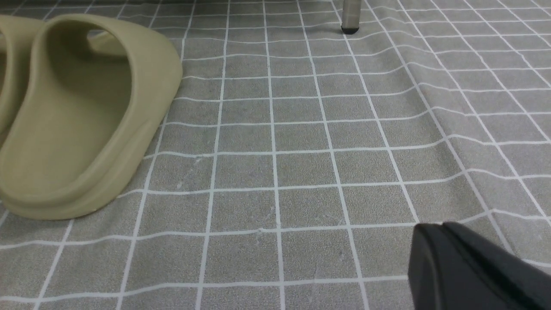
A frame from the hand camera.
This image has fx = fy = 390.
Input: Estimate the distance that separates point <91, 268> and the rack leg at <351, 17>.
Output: Approx. 38.1 centimetres
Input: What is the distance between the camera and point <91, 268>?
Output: Approx. 24.3 centimetres
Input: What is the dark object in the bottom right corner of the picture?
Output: Part of the gripper
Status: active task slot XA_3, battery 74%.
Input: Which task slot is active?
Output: The active task slot is XA_3.
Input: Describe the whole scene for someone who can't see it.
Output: A grey surface crossed by pale grid lines fills most of the view. Smooth olive-coloured items that look like slides sit at the left, and a short metal leg with a dark foot comes down at the top. A dark part of the gripper shows in the lower right.
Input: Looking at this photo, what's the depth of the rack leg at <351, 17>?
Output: Approx. 46.3 centimetres
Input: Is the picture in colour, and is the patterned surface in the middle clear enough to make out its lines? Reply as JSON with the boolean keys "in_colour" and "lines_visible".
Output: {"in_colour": true, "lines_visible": true}
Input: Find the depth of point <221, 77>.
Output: Approx. 40.5 centimetres
